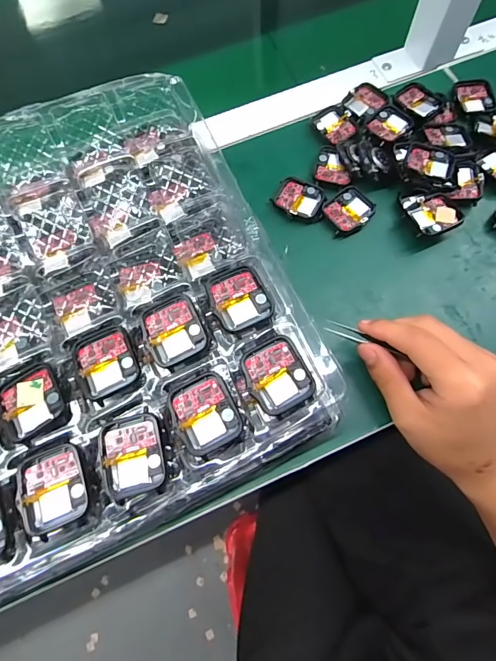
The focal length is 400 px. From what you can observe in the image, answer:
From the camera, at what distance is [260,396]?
0.830ft

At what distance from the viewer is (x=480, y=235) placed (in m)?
0.349

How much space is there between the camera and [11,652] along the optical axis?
2.972 feet

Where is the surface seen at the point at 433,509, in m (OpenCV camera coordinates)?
(0.164, 0.154, 0.371)

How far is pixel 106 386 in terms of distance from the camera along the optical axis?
0.857 feet

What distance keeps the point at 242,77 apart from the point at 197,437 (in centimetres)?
44.3

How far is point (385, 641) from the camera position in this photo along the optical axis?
1.305 feet

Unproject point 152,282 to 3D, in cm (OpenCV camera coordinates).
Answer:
(-6.7, -3.6, 28.2)

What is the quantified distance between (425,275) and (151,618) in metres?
0.937

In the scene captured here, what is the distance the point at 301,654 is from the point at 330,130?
19.20 inches

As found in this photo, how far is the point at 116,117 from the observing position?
294mm

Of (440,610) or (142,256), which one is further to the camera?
(440,610)

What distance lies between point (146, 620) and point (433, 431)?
2.960ft

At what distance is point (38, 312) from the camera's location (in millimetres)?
281

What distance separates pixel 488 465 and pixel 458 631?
181mm

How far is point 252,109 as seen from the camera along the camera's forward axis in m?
0.399

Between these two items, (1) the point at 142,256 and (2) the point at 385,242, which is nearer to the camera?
(1) the point at 142,256

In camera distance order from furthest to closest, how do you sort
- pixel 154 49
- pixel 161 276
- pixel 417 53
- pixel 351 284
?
pixel 154 49, pixel 417 53, pixel 351 284, pixel 161 276

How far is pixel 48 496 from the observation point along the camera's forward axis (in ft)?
0.813

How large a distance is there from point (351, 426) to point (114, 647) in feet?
2.939

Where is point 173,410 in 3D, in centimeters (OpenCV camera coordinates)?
(-4.5, 4.6, 25.0)

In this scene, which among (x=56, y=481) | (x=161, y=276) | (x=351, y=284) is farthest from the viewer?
(x=351, y=284)

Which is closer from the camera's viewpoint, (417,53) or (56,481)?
(56,481)
